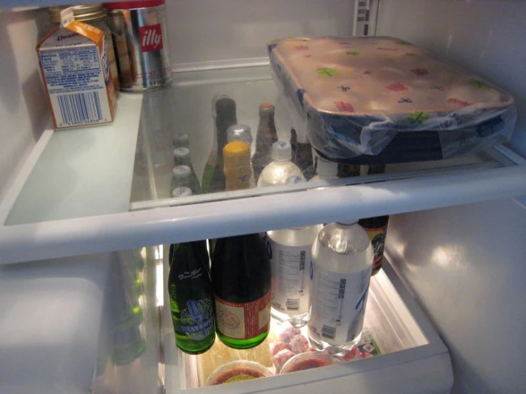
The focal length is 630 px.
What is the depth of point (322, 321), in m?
0.902
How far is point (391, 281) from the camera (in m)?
1.013
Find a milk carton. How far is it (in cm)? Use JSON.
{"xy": [77, 76], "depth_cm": 83.9}
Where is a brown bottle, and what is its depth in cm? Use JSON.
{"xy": [376, 225], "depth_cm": 96.2}
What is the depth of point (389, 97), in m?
0.742
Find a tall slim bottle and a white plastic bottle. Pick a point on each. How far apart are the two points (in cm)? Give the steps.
Tall slim bottle: pixel (241, 270), depth ≈ 90.5 cm
White plastic bottle: pixel (291, 270), depth ≈ 91.0 cm
Difference across the image ≈ 7.2 cm
Depth difference = 91.0 - 90.5 = 0.5 cm
Straight-line distance = sqrt(difference across the image^2 + depth difference^2) = sqrt(7.2^2 + 0.5^2) = 7.2 cm
